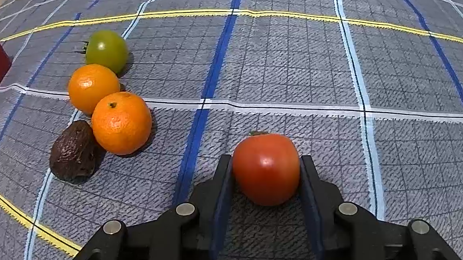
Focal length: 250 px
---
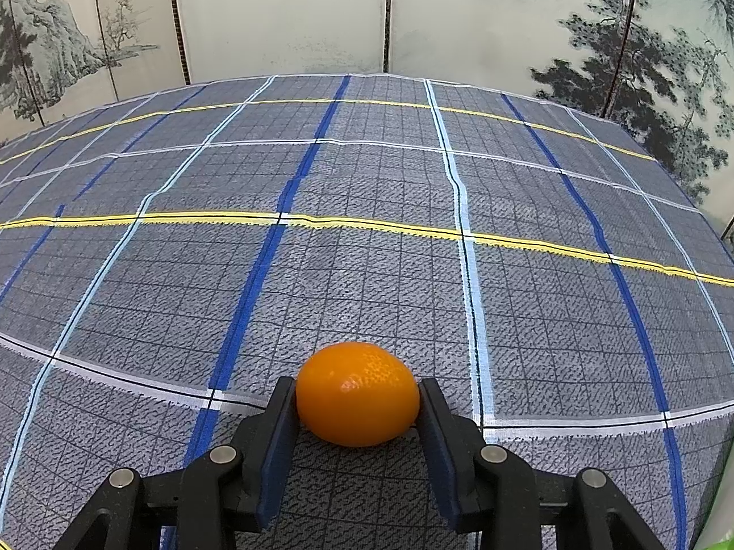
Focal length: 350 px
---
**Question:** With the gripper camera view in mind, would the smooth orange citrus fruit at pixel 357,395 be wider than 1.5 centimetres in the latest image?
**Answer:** Yes.

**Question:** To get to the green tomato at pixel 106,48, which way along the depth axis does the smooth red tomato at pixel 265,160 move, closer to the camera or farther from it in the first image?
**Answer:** Farther.

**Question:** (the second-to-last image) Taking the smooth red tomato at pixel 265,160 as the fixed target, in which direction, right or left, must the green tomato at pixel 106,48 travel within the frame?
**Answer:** Right.

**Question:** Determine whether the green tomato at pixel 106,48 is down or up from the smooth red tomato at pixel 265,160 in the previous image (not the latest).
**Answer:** Up.

